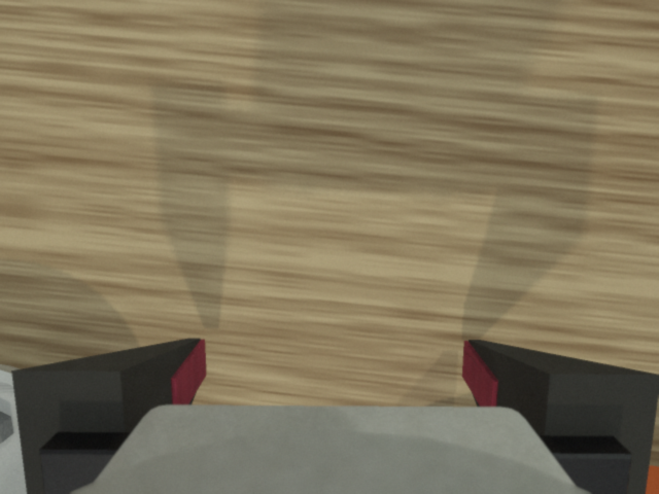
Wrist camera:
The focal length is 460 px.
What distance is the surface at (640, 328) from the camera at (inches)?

It's about 5.1 in away.

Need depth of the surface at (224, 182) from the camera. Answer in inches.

About 5.0 in from the camera.

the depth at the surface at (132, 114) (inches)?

The surface at (132, 114) sits about 4.9 in away.

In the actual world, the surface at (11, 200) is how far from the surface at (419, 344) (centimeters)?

About 12.3 cm apart.

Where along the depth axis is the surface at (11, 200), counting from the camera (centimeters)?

13.1 cm from the camera.

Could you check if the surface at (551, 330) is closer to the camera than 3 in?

No.

